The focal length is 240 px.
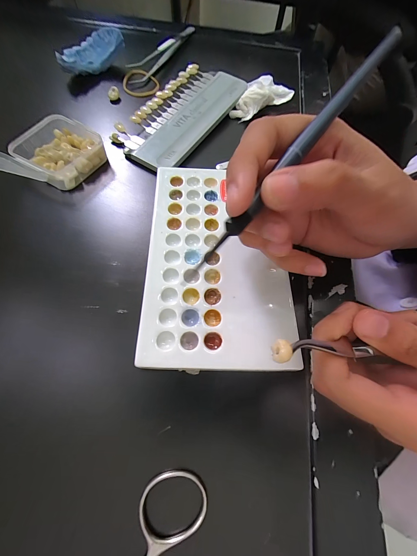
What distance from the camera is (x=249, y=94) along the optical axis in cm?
23.6

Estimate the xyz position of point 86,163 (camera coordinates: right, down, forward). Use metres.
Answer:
(-0.099, -0.093, 0.198)

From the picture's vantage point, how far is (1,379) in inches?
24.08

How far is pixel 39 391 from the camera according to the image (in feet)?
2.130

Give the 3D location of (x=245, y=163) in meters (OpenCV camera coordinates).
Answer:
(0.015, -0.046, 0.098)

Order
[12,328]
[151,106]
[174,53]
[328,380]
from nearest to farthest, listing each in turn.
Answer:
[328,380], [151,106], [174,53], [12,328]

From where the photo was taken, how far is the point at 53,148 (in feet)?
0.676

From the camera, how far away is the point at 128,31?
315mm

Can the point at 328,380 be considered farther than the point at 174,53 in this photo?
No

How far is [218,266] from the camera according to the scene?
0.161 meters

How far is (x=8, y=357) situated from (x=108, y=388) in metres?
0.275

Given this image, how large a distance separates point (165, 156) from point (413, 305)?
0.304 meters

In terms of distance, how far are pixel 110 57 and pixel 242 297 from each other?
0.295 metres

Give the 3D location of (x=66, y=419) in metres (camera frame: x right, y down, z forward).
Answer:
(-0.375, 0.374, 0.646)

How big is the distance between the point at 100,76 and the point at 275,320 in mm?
317

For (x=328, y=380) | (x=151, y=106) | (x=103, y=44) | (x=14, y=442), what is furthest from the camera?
(x=14, y=442)

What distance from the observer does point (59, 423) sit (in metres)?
0.631

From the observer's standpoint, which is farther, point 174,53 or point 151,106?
point 174,53

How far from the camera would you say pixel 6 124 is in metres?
0.478

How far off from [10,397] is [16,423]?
6.6 centimetres

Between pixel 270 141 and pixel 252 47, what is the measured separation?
0.317 meters

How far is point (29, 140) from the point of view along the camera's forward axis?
0.651 ft

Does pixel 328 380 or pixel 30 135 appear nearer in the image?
pixel 328 380
